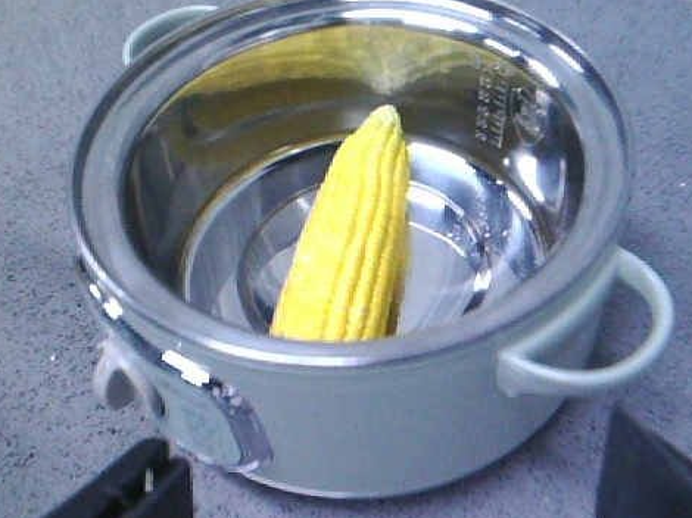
Question: Camera-to-yellow corn at (x=340, y=295) range (inches)?
Answer: approx. 12.3 in

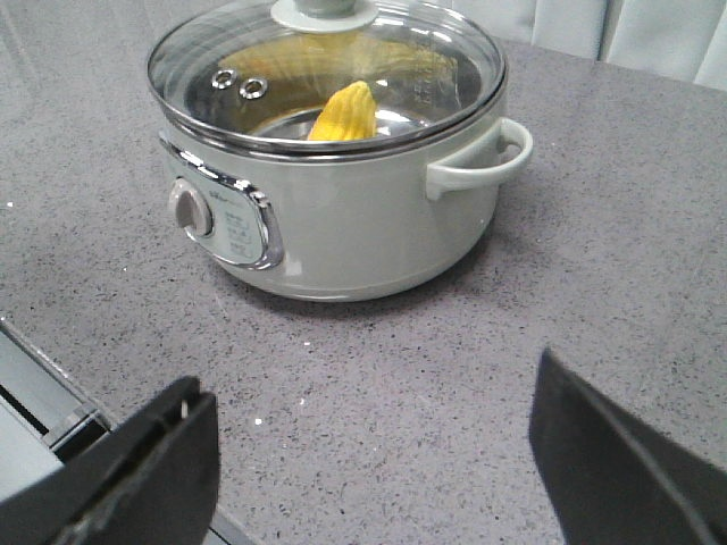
Question: Camera-to-yellow corn at (x=347, y=118) range (inches)?
Answer: approx. 16.7 in

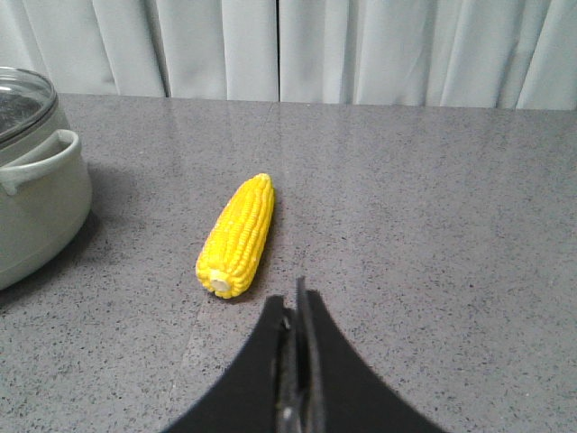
Question: Camera-to-yellow corn at (x=227, y=263) range (inches)?
Answer: approx. 14.4 in

